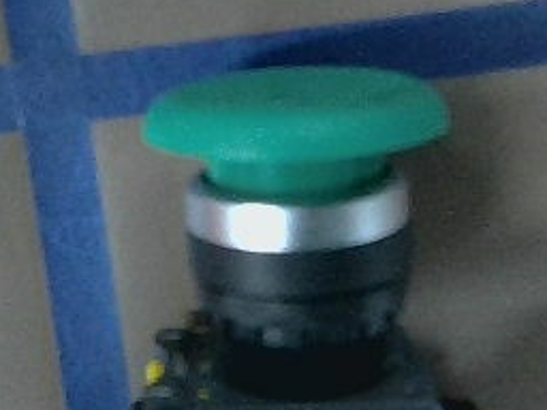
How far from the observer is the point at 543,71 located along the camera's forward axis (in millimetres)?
147

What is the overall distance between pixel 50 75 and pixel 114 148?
0.047ft

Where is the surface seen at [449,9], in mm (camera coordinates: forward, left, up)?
(144, -26, 29)

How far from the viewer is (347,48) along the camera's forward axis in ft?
0.47

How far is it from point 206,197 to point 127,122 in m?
0.03

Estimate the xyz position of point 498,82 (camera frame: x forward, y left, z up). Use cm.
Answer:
(14.7, -3.4, 1.8)

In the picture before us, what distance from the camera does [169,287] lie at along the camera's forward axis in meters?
0.15

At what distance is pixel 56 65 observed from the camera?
0.14 m

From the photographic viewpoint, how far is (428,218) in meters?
0.15

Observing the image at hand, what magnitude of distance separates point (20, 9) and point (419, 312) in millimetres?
75

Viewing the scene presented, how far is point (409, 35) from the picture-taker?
145 millimetres

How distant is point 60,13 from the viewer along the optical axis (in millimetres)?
141

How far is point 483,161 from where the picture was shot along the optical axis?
0.15 meters

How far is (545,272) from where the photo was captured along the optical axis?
0.15 meters

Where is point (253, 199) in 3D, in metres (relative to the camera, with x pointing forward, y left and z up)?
(0.117, 0.002, 0.001)

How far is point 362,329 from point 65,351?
5.1 cm
